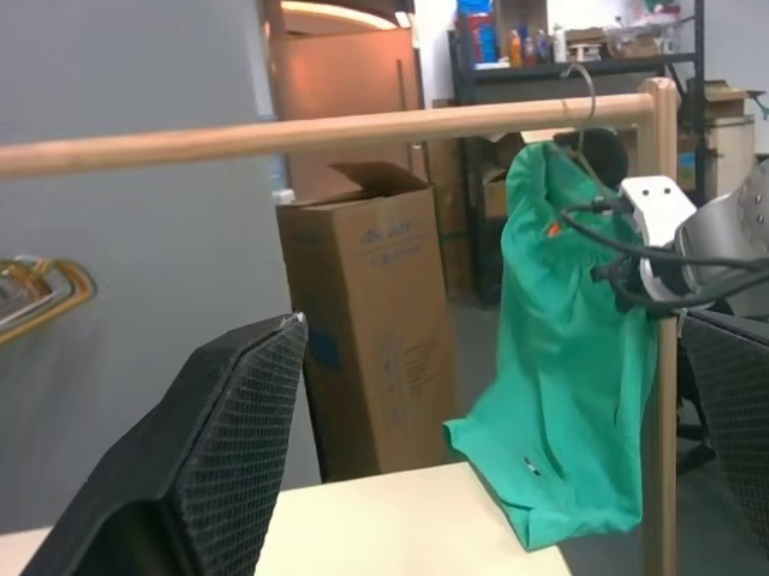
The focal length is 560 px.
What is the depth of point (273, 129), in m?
0.470
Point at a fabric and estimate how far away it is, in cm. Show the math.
Position in the image: (552, 436)
Opposite edges: (535, 547), (573, 161)
Size in the image = √((573 − 535)² + (547 − 161)²) = 388 px
Physical size ≈ 29.3 cm
Depth = focal length × physical size / size in the image = 560 × 29.3 / 388 = 42.3 cm
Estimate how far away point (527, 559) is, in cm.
37.5
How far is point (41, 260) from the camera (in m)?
0.532
